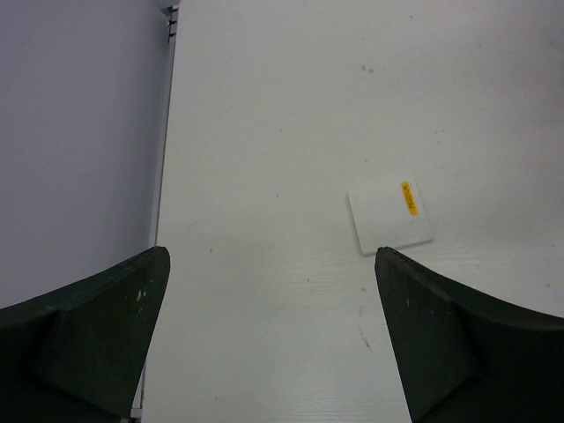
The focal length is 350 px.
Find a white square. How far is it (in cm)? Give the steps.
Location: (389, 211)
Endpoints: (354, 222), (423, 205)
Span in the image = sqrt((423 - 354)^2 + (222 - 205)^2) = 71 px
Actual span: about 7.6 cm
Depth = focal length * actual span / span in the image = 350 * 7.6 / 71 = 37.5 cm
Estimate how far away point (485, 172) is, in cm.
36.6
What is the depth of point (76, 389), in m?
0.09
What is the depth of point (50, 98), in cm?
38.4
